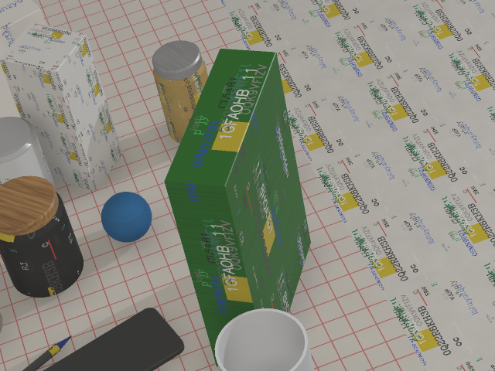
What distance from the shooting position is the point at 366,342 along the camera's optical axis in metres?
1.412

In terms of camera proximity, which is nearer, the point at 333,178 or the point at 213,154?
the point at 213,154

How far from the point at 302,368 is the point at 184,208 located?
18.7 cm

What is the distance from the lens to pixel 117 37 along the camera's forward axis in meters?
1.818

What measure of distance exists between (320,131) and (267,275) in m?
1.501

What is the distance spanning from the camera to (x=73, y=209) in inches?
63.39

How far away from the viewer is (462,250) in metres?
2.568

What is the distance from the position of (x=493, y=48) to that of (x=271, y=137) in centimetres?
170.1

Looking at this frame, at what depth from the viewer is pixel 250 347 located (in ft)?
4.452

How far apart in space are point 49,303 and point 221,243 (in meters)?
0.324

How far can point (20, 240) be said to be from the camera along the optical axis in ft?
4.753

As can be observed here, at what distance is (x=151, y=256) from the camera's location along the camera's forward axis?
1.540 meters

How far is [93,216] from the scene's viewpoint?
159.7 cm

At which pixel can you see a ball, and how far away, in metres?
(126, 216), 1.520 metres

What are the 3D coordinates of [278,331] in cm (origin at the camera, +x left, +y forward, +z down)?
(-3.0, 134.2, 14.1)

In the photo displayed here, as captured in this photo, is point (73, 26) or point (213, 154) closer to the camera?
point (213, 154)

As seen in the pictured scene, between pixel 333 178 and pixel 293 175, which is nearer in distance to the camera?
pixel 293 175

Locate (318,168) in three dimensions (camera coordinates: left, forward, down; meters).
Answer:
(-0.142, 2.773, -0.035)
